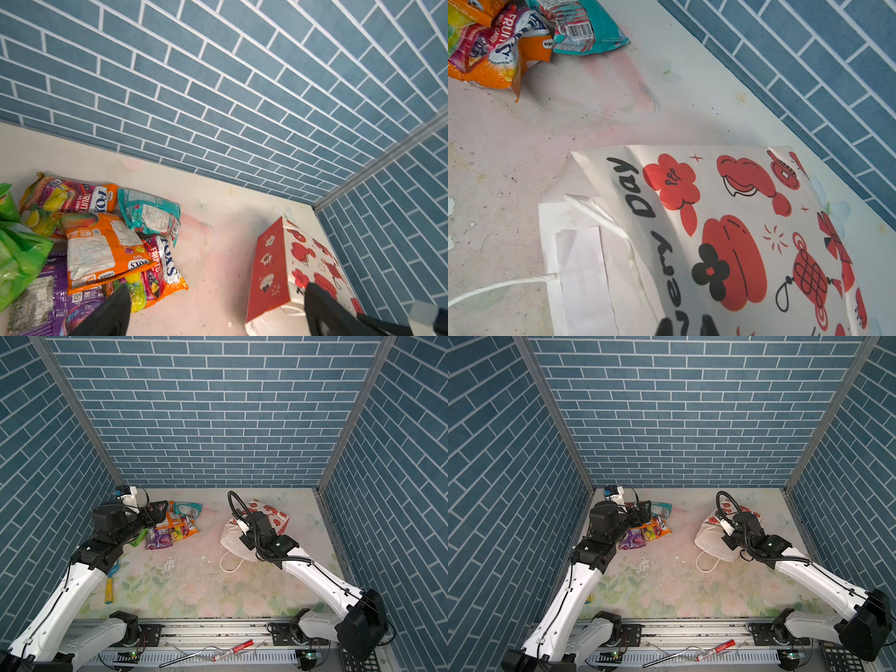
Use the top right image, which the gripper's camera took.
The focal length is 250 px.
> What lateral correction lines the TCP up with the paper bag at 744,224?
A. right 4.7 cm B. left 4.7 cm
A.
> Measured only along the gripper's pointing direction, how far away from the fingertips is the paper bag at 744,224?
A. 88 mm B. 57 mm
A.
